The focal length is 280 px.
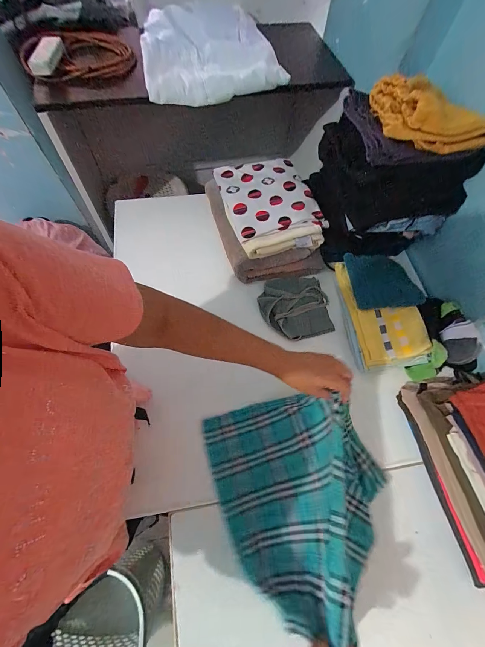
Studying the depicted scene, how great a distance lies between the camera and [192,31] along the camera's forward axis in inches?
23.77

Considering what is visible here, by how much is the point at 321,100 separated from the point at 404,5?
41.6 cm

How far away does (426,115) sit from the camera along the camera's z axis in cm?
45.8

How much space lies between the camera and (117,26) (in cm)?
69.6

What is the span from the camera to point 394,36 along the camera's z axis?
93.0cm

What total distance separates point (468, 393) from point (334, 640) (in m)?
0.421

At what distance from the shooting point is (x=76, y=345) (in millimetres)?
278

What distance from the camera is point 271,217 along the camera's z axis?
65.9 centimetres

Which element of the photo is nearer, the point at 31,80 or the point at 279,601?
the point at 279,601

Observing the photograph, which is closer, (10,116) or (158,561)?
(10,116)

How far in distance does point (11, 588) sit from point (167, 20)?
0.959 metres

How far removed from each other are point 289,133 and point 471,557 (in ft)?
3.771

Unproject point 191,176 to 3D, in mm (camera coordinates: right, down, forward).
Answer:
(-217, -628, 1206)

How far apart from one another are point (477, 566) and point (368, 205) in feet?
2.269

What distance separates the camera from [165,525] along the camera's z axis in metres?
1.075

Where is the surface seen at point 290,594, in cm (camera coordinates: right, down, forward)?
(7.6, 42.9, 44.5)

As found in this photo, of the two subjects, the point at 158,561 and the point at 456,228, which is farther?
the point at 158,561

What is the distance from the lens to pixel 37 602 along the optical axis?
229 mm

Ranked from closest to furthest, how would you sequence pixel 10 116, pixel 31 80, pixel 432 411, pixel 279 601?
pixel 279 601
pixel 432 411
pixel 31 80
pixel 10 116

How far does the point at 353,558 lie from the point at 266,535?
0.157 m

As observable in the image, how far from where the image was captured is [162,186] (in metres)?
1.090

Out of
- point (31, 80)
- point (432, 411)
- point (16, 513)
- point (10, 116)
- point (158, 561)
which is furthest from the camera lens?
point (158, 561)

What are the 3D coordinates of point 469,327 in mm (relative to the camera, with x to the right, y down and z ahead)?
(474, 9, 588)
